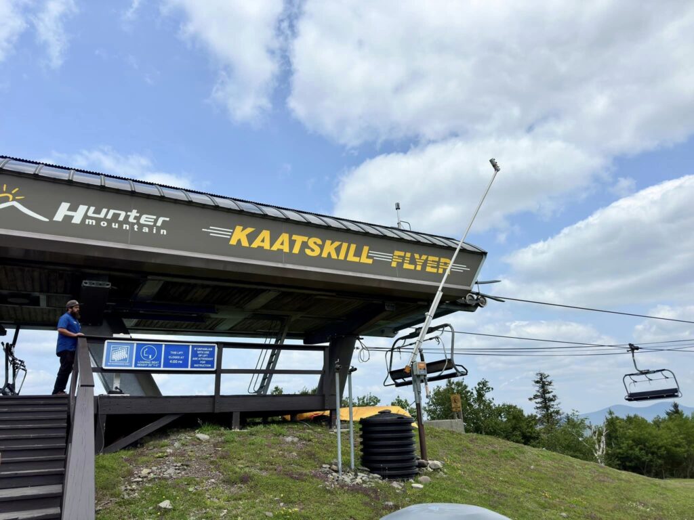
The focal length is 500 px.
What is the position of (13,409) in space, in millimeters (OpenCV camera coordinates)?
(-5308, 2392, 7984)

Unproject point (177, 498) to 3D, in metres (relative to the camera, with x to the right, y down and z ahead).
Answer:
(-2.49, 3.50, 7.34)

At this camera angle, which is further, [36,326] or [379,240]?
[36,326]

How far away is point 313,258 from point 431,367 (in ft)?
12.3

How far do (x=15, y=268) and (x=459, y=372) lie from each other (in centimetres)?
964

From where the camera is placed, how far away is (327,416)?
13.2m

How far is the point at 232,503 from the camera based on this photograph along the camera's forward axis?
738cm

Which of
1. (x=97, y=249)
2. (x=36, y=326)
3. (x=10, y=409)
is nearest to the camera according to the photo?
(x=10, y=409)

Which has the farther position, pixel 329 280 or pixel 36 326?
pixel 36 326

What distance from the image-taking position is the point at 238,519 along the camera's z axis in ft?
22.4

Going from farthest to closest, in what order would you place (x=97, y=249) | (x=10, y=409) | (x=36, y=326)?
(x=36, y=326)
(x=97, y=249)
(x=10, y=409)

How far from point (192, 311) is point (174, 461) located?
5130 mm

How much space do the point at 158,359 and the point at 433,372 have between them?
239 inches

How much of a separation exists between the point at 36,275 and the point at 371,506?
8450 mm

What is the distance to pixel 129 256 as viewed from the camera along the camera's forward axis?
10.0 m

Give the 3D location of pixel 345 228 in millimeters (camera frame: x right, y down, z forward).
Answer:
(-42, -776, 12344)

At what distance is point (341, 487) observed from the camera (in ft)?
28.4

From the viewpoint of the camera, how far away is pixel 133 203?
10.1 meters

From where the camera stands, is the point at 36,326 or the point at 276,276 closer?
the point at 276,276

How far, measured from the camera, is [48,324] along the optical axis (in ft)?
50.2

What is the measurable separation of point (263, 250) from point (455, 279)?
548 cm

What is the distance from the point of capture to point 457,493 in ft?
31.0

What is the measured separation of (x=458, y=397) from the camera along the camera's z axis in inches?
840
